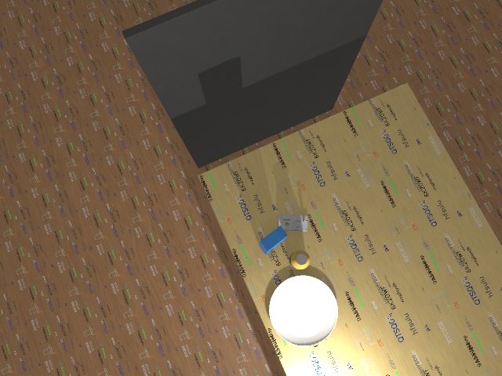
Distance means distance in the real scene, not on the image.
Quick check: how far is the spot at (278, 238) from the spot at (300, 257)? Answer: about 0.134 m
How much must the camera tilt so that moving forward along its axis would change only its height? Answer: about 12 deg
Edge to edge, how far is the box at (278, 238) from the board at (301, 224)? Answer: about 0.011 m
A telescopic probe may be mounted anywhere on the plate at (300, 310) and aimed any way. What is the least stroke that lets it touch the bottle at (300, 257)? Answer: about 0.017 m
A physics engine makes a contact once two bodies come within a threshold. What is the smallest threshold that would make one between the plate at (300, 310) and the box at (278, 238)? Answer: about 0.093 m
